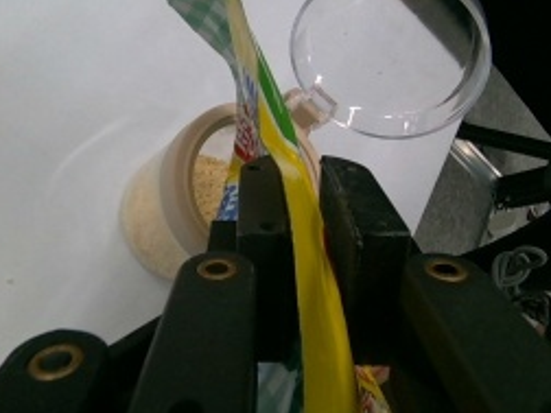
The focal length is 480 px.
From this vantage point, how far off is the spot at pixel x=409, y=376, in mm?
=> 76
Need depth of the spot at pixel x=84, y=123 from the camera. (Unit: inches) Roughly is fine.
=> 11
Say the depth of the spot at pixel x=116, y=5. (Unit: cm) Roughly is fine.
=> 29
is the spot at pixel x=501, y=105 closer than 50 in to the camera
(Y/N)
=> N
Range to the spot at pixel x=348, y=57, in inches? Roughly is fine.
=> 8
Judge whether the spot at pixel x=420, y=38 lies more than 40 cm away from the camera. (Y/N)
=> N
